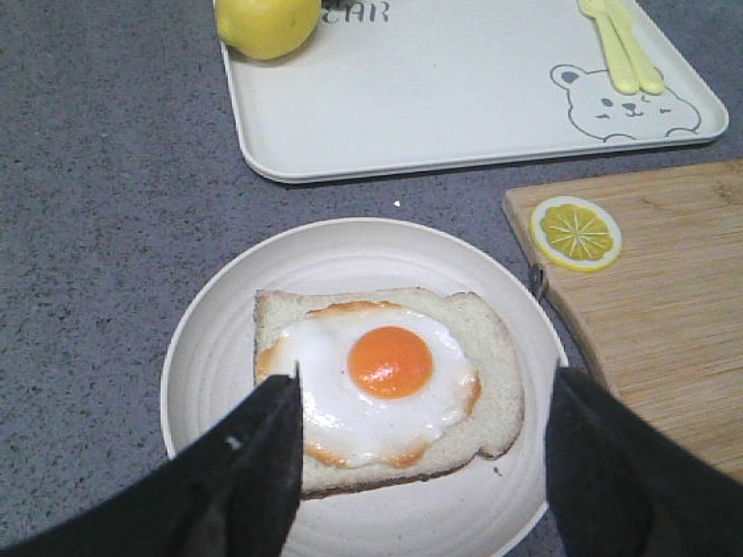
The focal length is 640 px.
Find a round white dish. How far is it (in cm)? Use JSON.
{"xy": [402, 540], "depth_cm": 29.0}
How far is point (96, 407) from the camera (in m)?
0.310
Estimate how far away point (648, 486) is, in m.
0.079
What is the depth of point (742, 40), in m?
0.617
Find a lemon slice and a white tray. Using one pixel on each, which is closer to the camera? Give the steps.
Lemon slice: pixel (575, 232), depth ≈ 39.8 cm
White tray: pixel (431, 70), depth ≈ 50.7 cm
Compare the depths: 39.8 < 50.7
Answer: lemon slice
